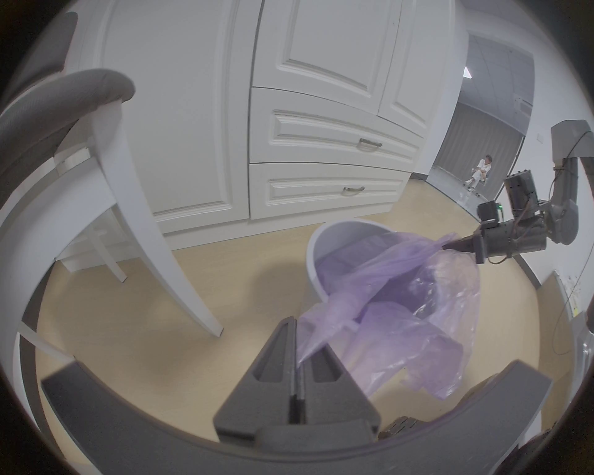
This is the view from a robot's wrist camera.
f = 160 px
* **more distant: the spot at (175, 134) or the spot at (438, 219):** the spot at (438, 219)
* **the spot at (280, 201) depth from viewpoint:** 0.509 metres
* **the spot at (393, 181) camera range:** 0.678 metres
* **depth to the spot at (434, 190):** 1.577 metres
